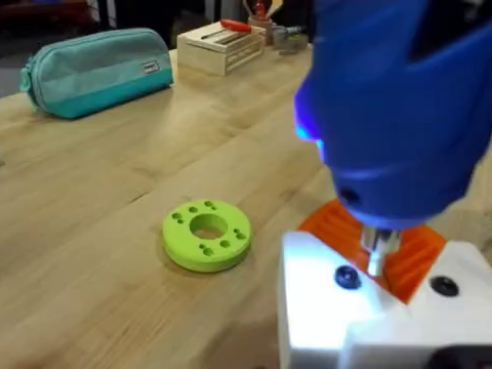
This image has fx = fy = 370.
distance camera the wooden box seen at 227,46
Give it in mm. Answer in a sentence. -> The photo places the wooden box seen at 227,46 at a depth of 698 mm.
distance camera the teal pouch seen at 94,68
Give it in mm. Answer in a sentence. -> The photo places the teal pouch seen at 94,68 at a depth of 532 mm.
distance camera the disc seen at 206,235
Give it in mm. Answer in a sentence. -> The photo places the disc seen at 206,235 at a depth of 379 mm.
